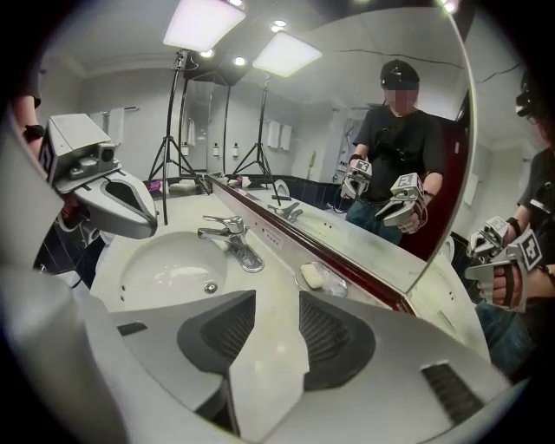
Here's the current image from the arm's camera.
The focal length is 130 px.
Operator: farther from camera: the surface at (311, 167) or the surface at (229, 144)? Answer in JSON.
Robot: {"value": "surface at (311, 167)"}
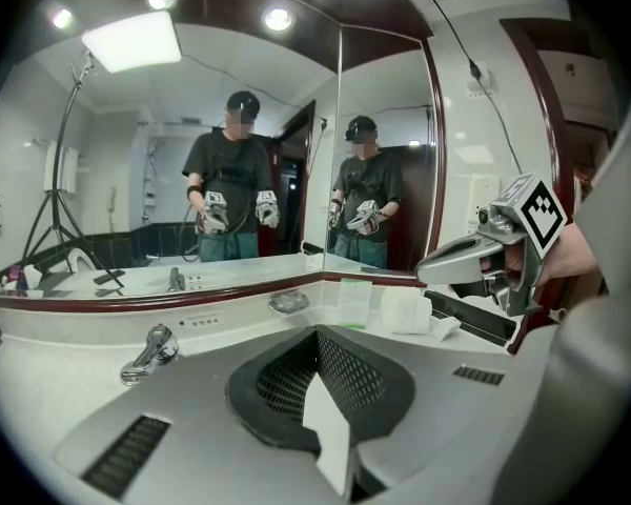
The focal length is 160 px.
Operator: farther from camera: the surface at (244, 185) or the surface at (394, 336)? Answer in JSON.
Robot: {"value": "surface at (244, 185)"}
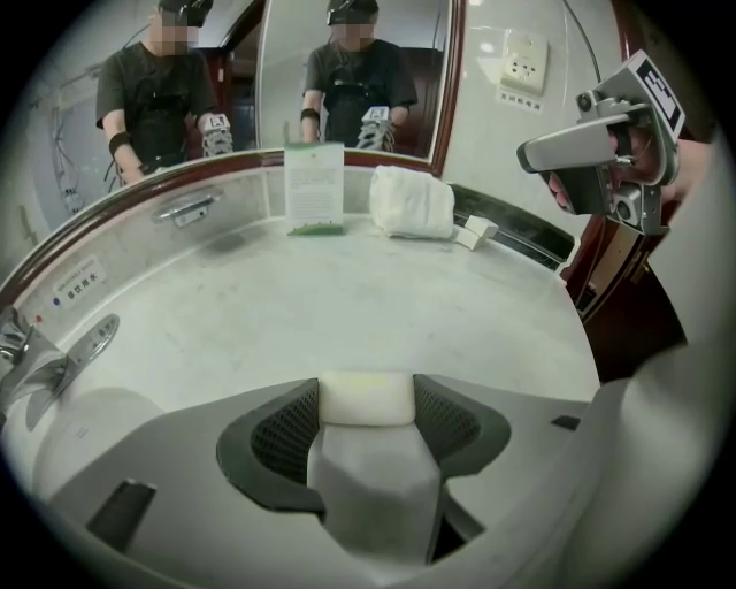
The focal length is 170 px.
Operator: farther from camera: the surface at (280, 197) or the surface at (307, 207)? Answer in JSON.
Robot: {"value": "surface at (280, 197)"}
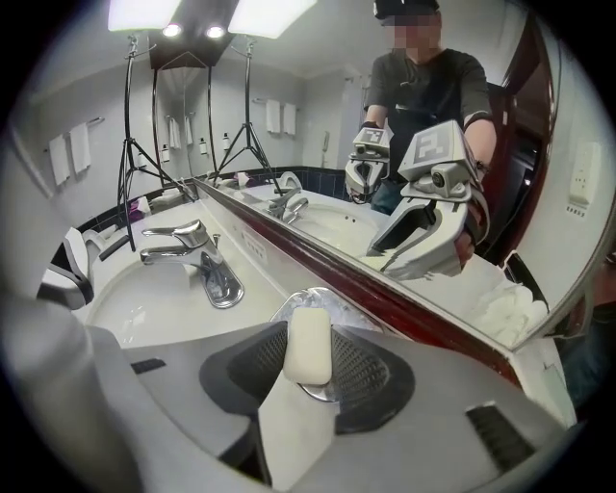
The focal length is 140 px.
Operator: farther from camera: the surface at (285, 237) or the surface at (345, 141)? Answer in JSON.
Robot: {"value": "surface at (345, 141)"}
